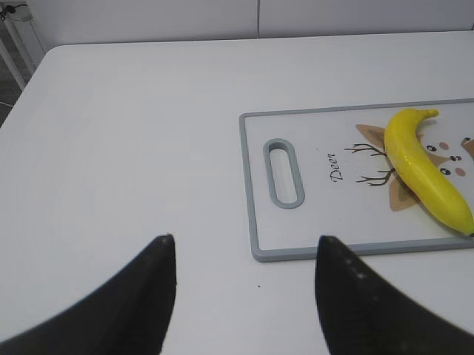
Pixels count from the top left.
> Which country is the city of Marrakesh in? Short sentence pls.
Marrakesh is in Morocco.
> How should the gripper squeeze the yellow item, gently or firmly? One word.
Gently
> Work out how far left or right the cutting board seen at 311,222 is from the claw.
Maybe 0.076 metres right.
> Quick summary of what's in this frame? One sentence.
A yellow banana lies on a light cutting board with a grey rim, on a white surface, with two dark gripper fingers at the bottom edge.
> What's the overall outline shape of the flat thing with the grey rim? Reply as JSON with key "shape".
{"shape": "rectangle"}
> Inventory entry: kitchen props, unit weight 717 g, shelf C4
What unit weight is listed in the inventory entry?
The listed unit weight is 717 g.
